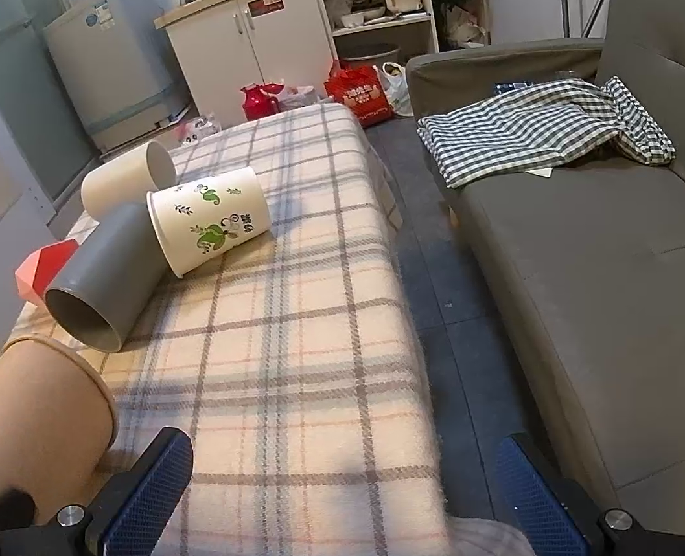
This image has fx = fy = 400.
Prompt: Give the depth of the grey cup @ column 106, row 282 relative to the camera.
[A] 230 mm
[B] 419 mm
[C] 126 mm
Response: A

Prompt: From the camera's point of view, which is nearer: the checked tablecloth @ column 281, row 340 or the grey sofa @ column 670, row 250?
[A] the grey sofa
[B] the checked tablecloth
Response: B

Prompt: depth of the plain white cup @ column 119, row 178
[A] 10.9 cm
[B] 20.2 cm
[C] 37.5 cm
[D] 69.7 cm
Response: C

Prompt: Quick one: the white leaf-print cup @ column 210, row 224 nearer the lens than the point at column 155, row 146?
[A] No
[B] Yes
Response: B

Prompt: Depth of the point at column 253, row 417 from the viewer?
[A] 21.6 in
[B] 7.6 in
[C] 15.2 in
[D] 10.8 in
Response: B

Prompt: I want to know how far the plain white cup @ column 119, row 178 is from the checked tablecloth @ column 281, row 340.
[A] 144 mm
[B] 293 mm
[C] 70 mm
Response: B

